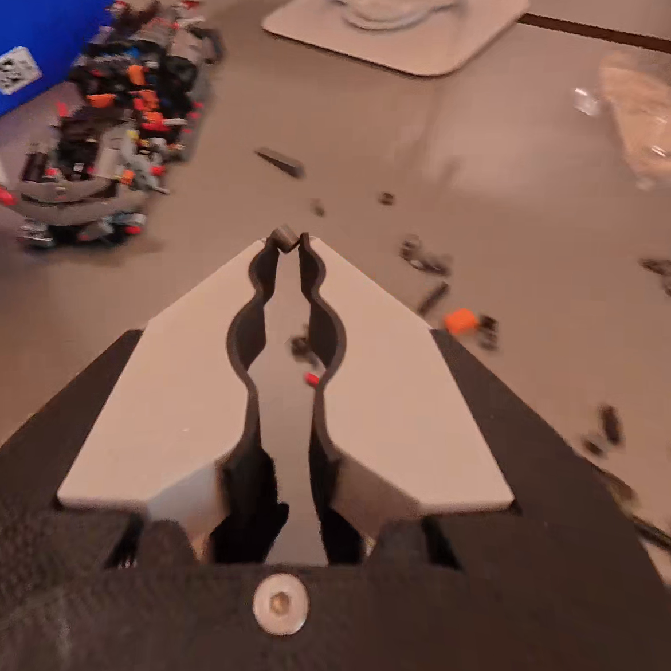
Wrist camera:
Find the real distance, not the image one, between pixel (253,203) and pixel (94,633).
about 29.6 cm

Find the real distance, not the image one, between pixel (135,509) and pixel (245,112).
about 38.3 cm

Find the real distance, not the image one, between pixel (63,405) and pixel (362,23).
about 47.8 cm

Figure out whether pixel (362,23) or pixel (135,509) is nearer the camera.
pixel (135,509)

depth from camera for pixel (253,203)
about 31.4 cm

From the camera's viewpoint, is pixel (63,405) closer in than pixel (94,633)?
nope

